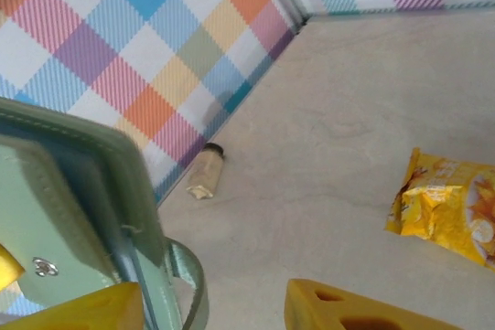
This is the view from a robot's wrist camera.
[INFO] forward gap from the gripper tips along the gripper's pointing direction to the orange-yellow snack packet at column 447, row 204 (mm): 229
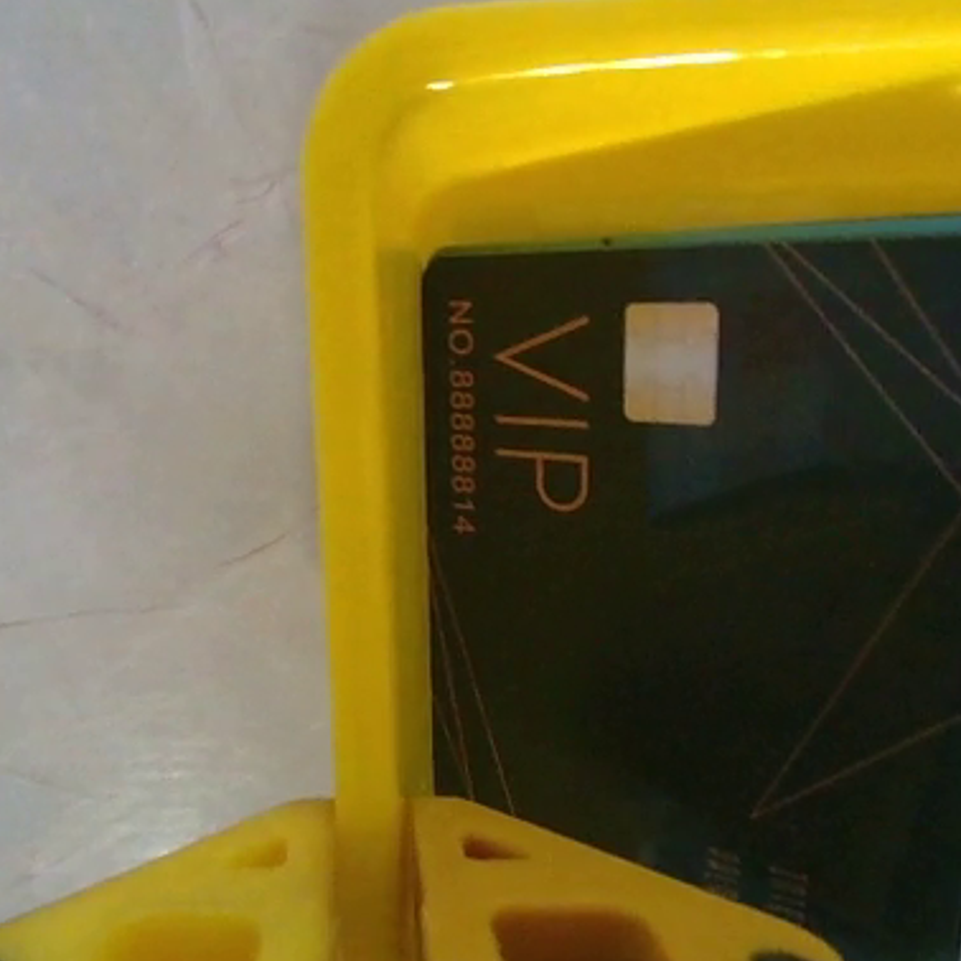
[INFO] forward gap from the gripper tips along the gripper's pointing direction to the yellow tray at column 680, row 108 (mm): 42
